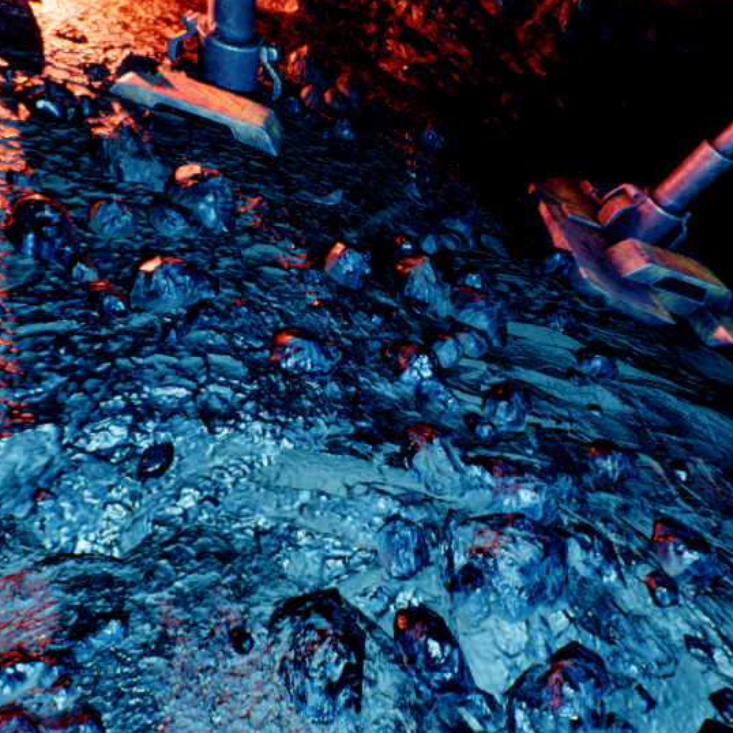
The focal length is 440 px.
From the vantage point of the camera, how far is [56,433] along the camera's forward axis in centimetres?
118

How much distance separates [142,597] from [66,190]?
154 centimetres

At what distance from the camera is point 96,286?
1431 mm

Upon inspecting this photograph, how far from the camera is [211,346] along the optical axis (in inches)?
60.2

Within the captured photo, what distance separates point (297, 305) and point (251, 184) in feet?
2.60

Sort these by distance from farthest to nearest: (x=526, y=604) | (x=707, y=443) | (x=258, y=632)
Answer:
(x=707, y=443) > (x=526, y=604) > (x=258, y=632)

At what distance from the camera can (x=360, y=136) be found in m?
2.99

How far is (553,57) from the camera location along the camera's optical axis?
4.38 meters

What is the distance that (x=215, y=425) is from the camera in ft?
4.51

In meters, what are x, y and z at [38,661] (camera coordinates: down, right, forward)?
(0.59, -0.66, 0.90)

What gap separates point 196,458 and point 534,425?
1.39 metres

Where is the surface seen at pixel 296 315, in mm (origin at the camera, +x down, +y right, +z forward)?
(-212, -288, 1795)

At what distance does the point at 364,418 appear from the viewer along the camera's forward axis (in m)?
1.63

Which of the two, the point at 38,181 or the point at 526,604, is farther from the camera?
the point at 38,181

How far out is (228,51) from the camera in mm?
2547

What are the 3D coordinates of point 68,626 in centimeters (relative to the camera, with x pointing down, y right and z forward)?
(57, -66, 99)

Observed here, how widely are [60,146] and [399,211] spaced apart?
5.66 feet

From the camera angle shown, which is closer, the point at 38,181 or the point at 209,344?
the point at 209,344

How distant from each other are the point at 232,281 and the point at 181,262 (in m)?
0.22

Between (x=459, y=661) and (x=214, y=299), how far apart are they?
143 centimetres

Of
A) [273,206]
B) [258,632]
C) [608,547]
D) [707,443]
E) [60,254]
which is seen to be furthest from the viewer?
[707,443]

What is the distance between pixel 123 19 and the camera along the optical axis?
291 cm

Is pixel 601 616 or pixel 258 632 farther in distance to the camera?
pixel 601 616
